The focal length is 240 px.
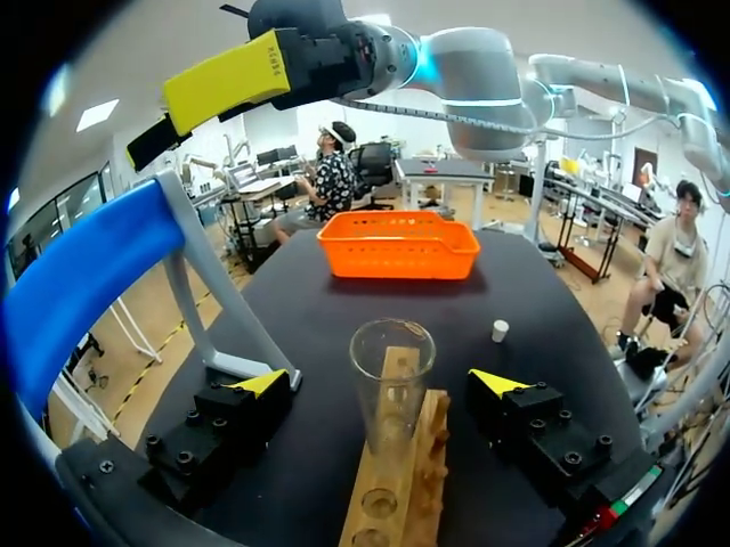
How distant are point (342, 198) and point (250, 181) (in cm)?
97.4

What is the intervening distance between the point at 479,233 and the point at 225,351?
25.64 inches

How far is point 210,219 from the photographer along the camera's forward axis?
12.627 feet

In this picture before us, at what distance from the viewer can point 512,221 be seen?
9.288 feet

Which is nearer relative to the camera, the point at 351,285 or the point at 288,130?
the point at 351,285

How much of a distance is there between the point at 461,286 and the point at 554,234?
3.06 meters

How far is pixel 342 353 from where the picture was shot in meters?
0.31

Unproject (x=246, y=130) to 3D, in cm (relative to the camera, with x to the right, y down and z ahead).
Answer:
(-322.7, -384.9, 446.1)

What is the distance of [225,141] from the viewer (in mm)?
4088

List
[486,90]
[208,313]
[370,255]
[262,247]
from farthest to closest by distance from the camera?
[262,247], [208,313], [370,255], [486,90]

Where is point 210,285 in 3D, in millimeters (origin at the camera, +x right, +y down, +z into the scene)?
(-151, 0, 183)

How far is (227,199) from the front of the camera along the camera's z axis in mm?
1575

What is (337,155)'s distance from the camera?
1.59 meters

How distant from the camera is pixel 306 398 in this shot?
25.6 centimetres

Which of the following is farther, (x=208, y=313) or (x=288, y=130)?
(x=288, y=130)

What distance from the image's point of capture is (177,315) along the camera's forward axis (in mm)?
1600

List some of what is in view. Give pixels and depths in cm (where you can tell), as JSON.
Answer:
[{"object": "test tube", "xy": [391, 370]}, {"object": "rack", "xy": [403, 483], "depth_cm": 11.1}]

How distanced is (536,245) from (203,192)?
13.573 feet
